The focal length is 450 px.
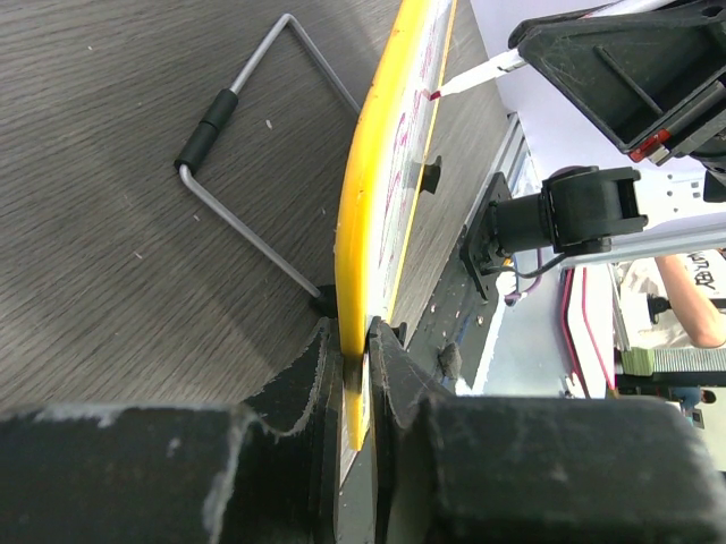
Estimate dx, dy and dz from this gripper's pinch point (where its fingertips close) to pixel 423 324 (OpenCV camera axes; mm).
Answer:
(53, 24, 222)

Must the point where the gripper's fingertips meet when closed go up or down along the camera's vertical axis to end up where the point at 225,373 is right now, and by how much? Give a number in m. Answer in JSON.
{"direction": "down", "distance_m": 0.028}

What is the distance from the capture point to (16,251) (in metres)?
0.147

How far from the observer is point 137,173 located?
0.609 feet

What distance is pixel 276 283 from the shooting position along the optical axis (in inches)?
9.46

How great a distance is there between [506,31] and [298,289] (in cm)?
58.4

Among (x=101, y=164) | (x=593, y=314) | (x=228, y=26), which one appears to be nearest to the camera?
(x=101, y=164)

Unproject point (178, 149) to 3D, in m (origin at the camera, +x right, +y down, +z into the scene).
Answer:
(-0.085, -0.058, 0.204)

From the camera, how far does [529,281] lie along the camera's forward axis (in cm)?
62.2

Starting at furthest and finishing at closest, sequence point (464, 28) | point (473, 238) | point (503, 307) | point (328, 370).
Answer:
point (464, 28)
point (503, 307)
point (473, 238)
point (328, 370)

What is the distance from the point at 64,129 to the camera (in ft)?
0.539

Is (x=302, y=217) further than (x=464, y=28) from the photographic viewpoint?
No

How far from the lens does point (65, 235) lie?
0.524 ft

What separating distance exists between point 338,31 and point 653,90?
0.710 ft

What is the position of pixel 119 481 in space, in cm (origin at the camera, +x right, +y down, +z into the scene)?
(-1.7, 1.4, 3.0)

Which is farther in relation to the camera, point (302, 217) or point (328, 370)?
point (302, 217)

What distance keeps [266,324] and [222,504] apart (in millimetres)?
206

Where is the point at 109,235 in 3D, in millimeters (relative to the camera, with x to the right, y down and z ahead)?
(-99, -15, 172)

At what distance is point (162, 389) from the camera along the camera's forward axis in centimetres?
18.0

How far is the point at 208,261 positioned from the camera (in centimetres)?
20.8

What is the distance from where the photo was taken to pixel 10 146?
15.0 centimetres

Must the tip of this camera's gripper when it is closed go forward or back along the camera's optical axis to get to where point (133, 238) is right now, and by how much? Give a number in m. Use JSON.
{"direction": "forward", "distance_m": 0.031}

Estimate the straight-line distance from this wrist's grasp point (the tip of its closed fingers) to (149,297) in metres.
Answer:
0.091

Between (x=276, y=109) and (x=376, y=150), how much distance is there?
20.8 cm

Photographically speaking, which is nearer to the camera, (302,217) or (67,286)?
(67,286)

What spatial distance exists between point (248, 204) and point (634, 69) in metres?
0.205

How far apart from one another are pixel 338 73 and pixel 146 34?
15.1cm
